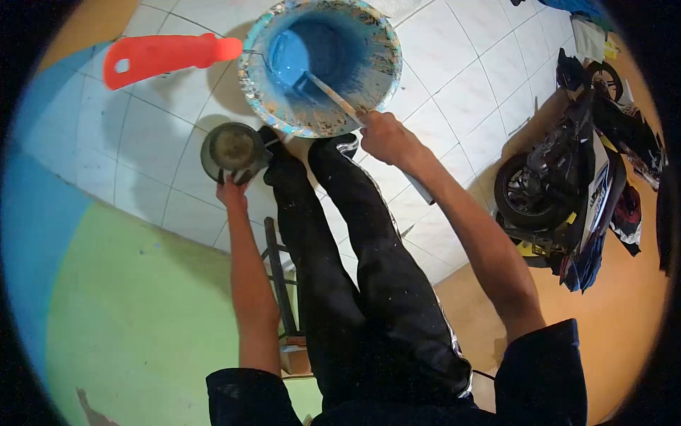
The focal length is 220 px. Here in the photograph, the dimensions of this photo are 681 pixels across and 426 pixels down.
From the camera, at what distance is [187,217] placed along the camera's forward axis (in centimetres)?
81.4

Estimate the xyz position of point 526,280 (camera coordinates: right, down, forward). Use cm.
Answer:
(22.2, 7.7, 18.1)

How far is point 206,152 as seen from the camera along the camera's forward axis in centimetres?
46.9

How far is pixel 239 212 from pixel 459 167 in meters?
1.030

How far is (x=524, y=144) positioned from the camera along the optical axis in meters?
1.037

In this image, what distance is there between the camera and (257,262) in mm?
376

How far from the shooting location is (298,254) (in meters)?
0.434

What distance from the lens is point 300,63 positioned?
0.534 metres

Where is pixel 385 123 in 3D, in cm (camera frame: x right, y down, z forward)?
(6.1, -12.3, 28.0)

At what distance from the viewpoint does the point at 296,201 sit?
52.4 cm

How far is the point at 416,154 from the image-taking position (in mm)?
255

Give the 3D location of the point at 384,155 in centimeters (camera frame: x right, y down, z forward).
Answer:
(5.7, -7.5, 27.5)

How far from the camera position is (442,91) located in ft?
2.239
